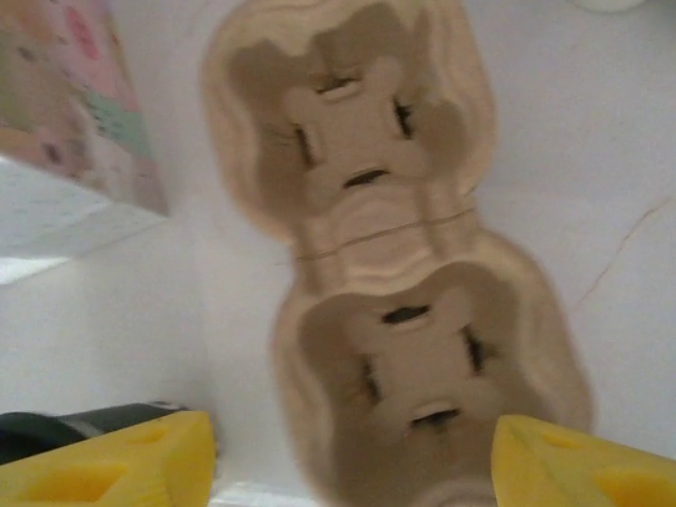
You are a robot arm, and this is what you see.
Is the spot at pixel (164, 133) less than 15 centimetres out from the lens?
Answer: Nope.
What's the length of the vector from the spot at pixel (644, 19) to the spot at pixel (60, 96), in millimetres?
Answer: ~286 millimetres.
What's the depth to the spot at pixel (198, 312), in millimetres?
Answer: ~272 millimetres.
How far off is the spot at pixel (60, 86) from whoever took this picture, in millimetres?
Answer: ~215 millimetres.
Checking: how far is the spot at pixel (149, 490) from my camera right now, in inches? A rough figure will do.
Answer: ~3 inches.
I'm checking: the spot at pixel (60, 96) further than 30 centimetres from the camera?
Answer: Nope.
